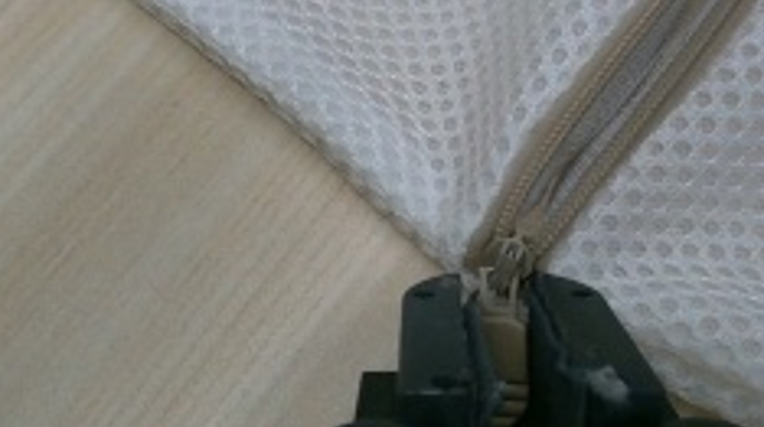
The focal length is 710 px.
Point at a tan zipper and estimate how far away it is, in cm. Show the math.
Location: (641, 73)
Edge pixels: (605, 51), (668, 103)
Size in the image = √((668 - 605)² + (103 - 51)²) = 82 px
Physical size ≈ 1.2 cm
Depth = focal length × physical size / size in the image = 710 × 1.2 / 82 = 10.4 cm
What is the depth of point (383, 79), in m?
0.124
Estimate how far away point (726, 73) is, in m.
0.103
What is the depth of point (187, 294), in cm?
13.0
